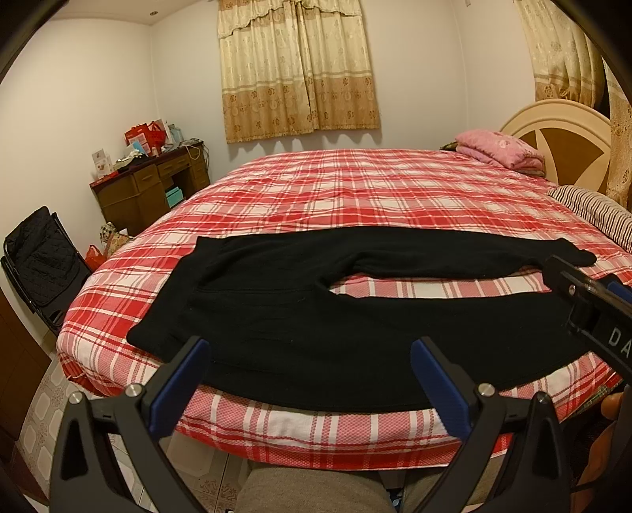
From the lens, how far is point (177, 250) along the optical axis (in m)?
0.435

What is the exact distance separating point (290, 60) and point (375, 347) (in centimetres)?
245.5

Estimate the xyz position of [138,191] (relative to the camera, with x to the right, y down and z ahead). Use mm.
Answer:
(-1284, -574, 1425)

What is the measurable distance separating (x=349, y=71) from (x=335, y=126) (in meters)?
0.589

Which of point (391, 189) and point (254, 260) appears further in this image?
point (391, 189)

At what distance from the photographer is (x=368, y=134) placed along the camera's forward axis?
203.4cm

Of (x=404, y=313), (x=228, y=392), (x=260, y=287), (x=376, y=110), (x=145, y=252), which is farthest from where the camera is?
(x=376, y=110)

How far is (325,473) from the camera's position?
18.9cm

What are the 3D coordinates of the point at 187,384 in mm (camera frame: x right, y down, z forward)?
(-51, 49, 84)

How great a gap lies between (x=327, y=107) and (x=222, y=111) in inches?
42.75

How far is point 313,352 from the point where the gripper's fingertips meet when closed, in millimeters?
127

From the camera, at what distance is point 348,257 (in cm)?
34.1

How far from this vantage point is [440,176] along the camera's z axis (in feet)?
2.436

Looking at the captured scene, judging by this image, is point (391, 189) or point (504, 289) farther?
point (391, 189)

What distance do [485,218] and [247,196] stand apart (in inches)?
25.76

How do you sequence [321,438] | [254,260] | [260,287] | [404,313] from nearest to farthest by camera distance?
[321,438] < [404,313] < [260,287] < [254,260]

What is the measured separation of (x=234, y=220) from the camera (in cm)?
55.6

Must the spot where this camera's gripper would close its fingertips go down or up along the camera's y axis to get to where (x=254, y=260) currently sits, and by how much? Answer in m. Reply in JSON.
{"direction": "up", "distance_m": 0.046}

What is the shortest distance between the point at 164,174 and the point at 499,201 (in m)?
2.258

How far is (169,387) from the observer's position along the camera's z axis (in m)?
0.070

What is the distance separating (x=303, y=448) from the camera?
19.1cm

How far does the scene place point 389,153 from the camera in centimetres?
122.1

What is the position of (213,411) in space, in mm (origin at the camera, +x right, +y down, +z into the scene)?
(-99, 150, 206)

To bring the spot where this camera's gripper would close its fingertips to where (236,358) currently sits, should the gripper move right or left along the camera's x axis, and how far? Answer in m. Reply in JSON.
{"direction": "left", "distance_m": 0.078}

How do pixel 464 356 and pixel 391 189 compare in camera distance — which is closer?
pixel 464 356

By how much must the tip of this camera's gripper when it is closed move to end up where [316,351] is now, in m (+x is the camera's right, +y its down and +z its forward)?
(0.008, 0.054, 0.116)

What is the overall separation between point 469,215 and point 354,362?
462 millimetres
